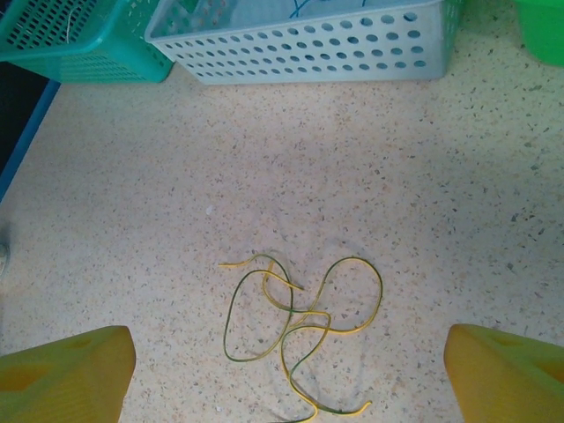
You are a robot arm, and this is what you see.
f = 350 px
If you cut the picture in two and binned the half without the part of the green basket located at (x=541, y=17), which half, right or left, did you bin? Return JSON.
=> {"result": "left"}
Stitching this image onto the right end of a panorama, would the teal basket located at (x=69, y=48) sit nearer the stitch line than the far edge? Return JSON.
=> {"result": "yes"}
